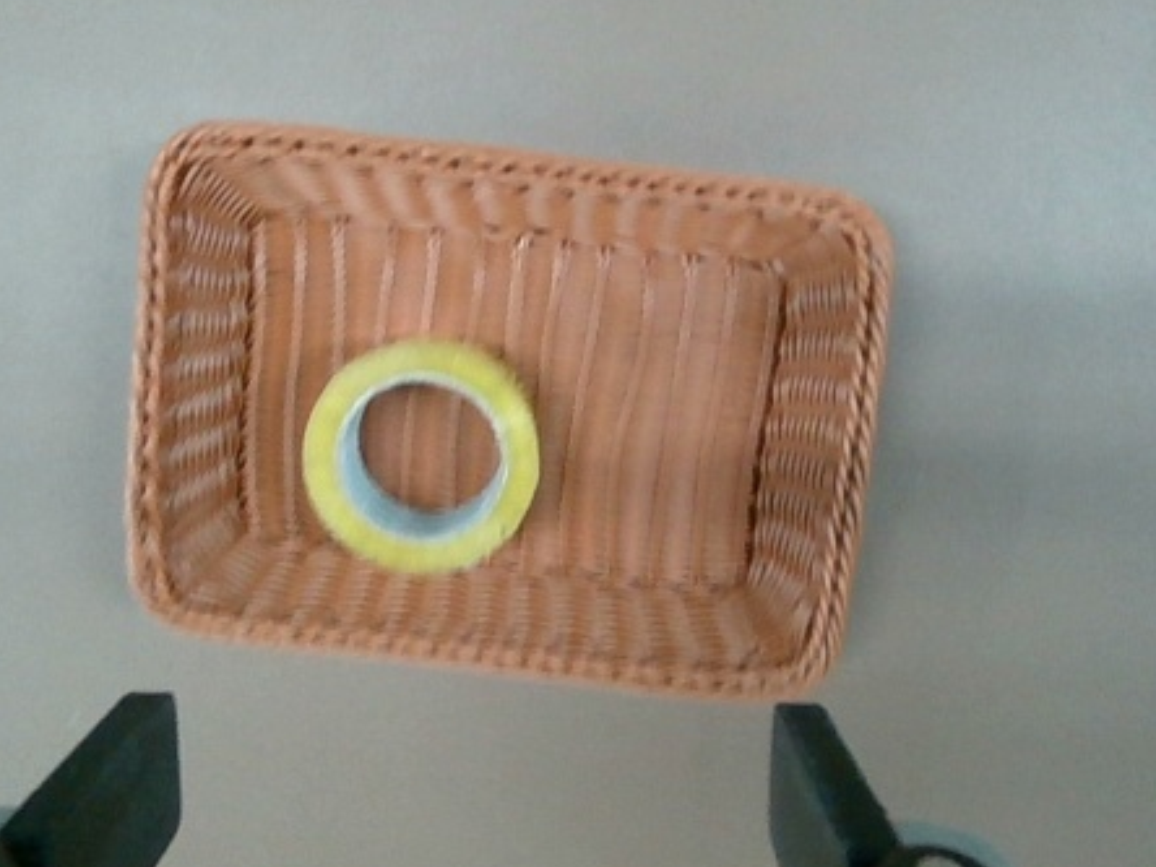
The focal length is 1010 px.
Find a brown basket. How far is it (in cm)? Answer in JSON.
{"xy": [686, 324], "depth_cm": 52.1}
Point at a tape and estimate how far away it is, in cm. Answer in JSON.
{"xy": [386, 532], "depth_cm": 49.2}
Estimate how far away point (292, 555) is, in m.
0.535
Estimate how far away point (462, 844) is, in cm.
56.0
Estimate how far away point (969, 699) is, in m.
0.546
